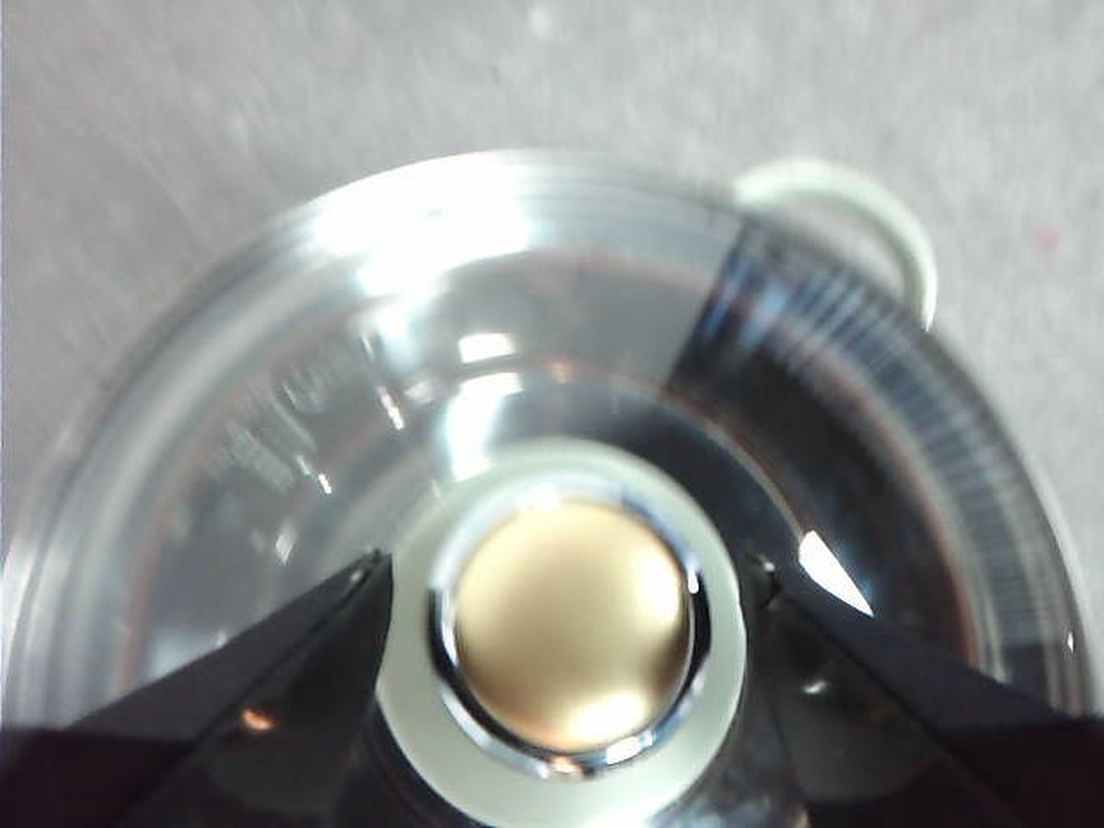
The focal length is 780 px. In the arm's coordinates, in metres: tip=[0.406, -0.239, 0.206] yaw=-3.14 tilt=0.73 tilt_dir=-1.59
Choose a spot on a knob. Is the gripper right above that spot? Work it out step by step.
Knob: pixel (568, 627)
Spot straight below the gripper: (564, 573)
Offset right in the image ~ 0.000 m
Offset up in the image ~ -0.010 m
Image right, in the arm's axes = (cos(yaw), sin(yaw)) = (cos(-3.14), sin(-3.14)) = (-1.000, -0.002)
Image up, in the arm's axes = (-sin(yaw), cos(yaw)) = (0.002, -1.000)
Move = offset right * image right + offset up * image up = 0.000 * (-1.000, -0.002) + (-0.010) * (0.002, -1.000) = (0.000, 0.010) m
Goal = tip + move = (0.406, -0.239) + (0.000, 0.010) = (0.406, -0.229) m
Length of the move = sqrt(0.000**2 + 0.010**2) = 0.010 m
Lined up (within 0.02 m)? 0.010 < 0.02, so yes
